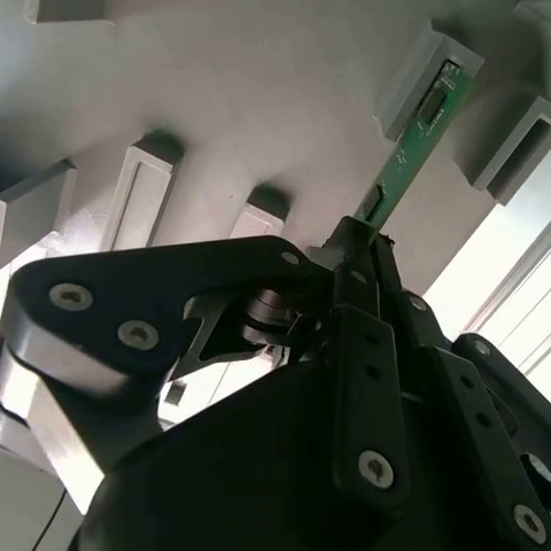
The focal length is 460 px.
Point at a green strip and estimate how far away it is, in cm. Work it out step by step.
Pixel: (434, 115)
Endpoints: (368, 223), (461, 70)
Apparent size = √((461 - 368)² + (223 - 70)²) = 179 px
Real size ≈ 5.6 cm
Distance = focal length × real size / apparent size = 460 × 5.6 / 179 = 14.4 cm
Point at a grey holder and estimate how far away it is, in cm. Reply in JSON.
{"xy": [10, 212], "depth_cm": 15.8}
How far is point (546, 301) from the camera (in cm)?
21.6
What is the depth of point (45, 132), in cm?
17.9
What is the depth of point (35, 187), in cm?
16.7
